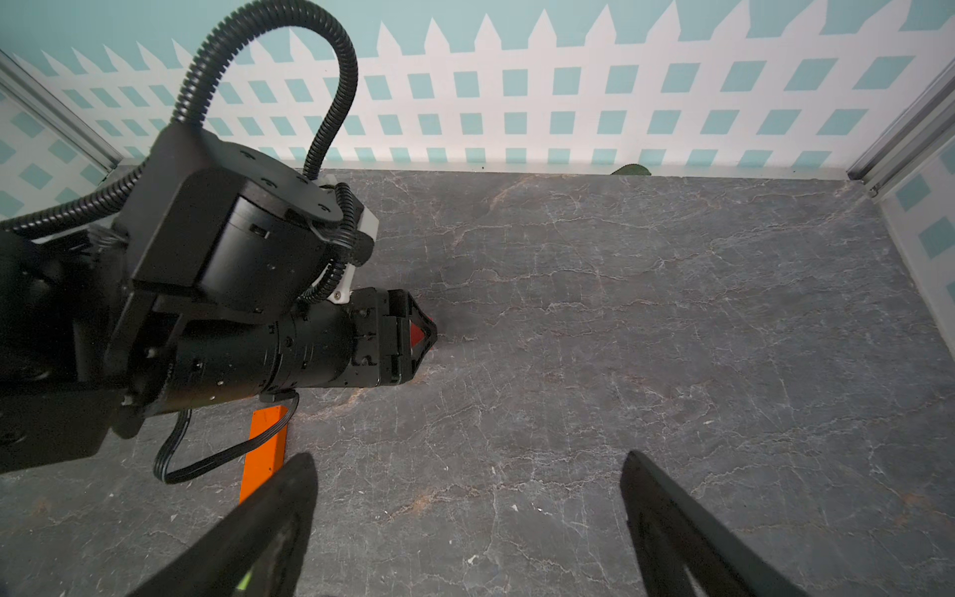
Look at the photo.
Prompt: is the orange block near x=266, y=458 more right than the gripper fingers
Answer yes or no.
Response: No

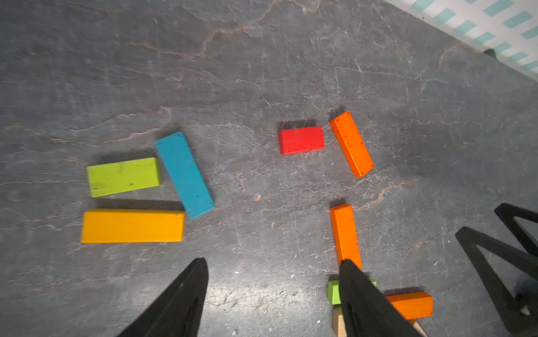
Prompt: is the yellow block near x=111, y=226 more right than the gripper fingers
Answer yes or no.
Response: No

